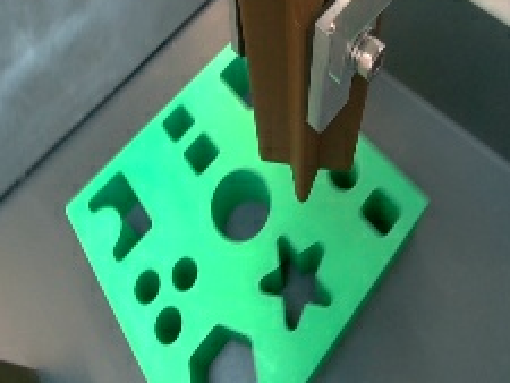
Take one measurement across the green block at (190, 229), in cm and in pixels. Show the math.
True size: about 23.6 cm
Opposite edges: (105, 169), (338, 335)
Size in pixels = sqrt((338 - 105)^2 + (335 - 169)^2) = 286 px
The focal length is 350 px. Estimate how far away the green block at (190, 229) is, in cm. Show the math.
Depth = focal length * true size / size in pixels = 350 * 23.6 / 286 = 28.9 cm
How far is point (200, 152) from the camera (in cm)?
35.3
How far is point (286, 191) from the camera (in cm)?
30.6
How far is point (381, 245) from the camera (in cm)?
27.8
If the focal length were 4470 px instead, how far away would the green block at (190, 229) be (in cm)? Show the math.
Depth = focal length * true size / size in pixels = 4470 * 23.6 / 286 = 368.9 cm
